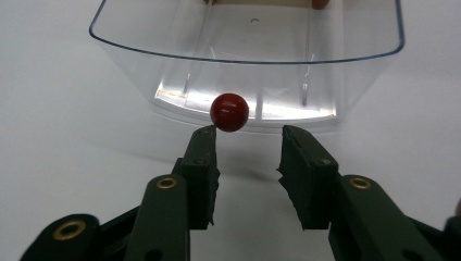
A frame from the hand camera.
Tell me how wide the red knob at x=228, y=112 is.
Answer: 1.6cm.
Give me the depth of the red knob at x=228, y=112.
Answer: 10.0cm.
